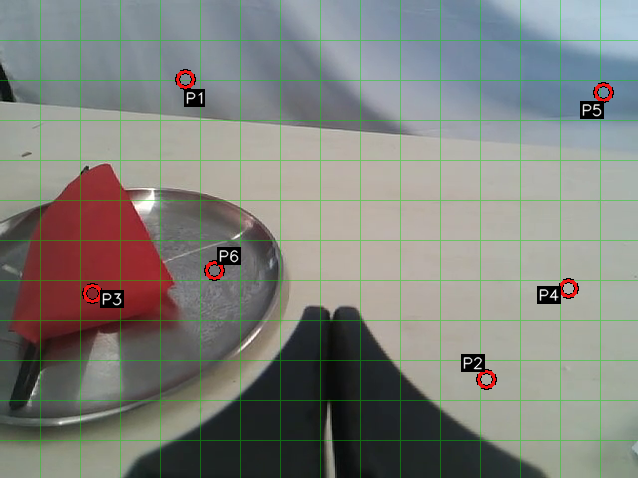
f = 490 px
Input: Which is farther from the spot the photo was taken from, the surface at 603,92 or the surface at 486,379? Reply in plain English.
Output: As for the surface at 603,92 and the surface at 486,379, the farther away is the surface at 603,92.
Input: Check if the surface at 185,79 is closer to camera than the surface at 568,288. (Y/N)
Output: N
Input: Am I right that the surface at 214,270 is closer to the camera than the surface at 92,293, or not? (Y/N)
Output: N
